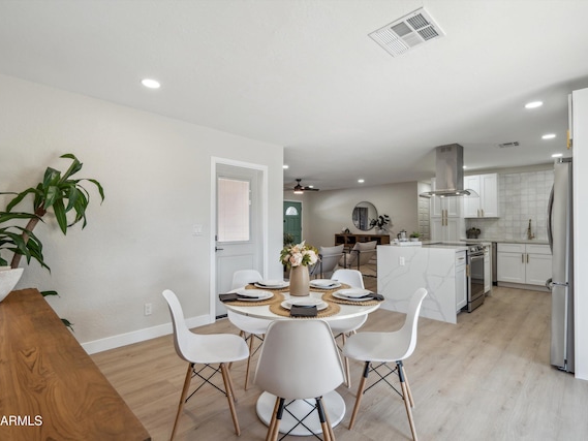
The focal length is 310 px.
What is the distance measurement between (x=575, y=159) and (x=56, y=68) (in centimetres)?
417

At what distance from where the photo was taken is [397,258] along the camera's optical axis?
4.43m

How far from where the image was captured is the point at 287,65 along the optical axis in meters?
2.33

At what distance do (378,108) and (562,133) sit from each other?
9.14 ft

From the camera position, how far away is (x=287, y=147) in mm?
4784

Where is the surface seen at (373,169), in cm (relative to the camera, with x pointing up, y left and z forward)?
(112, -176, 679)

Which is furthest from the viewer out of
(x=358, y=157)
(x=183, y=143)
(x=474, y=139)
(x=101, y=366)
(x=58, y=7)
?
(x=358, y=157)

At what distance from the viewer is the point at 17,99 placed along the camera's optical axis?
102 inches

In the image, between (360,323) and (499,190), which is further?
(499,190)

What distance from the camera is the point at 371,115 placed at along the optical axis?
3380 mm

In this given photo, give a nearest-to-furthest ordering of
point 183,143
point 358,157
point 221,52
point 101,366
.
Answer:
point 221,52 < point 101,366 < point 183,143 < point 358,157

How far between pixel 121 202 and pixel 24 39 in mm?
1482

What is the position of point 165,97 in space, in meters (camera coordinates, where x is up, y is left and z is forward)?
(1.17, 1.21, 2.94)

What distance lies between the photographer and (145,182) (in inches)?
130

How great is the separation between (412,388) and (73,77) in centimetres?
366

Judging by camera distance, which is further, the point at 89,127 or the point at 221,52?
the point at 89,127

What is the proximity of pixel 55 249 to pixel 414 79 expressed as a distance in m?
3.43

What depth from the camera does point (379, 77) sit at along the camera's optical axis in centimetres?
251

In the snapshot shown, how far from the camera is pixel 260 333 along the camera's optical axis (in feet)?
7.38

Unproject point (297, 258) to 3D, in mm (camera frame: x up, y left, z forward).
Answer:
(-258, -22, 2072)

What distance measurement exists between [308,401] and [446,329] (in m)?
2.30

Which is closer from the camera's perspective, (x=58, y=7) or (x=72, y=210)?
(x=58, y=7)

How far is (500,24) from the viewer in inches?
72.0
